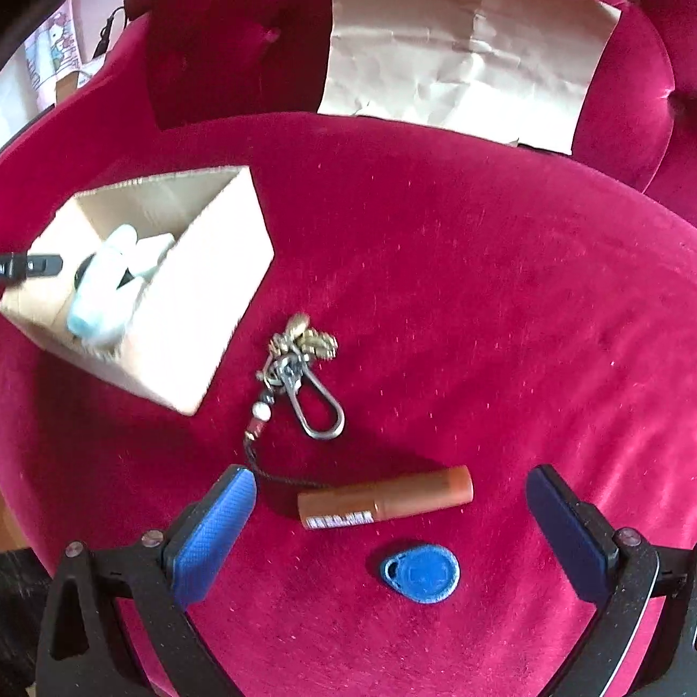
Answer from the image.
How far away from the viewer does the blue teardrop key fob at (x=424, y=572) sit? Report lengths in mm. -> 129 mm.
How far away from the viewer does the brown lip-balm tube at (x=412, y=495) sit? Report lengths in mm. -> 135 mm.
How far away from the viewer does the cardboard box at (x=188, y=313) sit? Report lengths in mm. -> 130 mm.
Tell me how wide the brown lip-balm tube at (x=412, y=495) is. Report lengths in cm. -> 1.7 cm.
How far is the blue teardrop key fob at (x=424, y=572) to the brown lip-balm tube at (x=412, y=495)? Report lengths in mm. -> 38 mm.
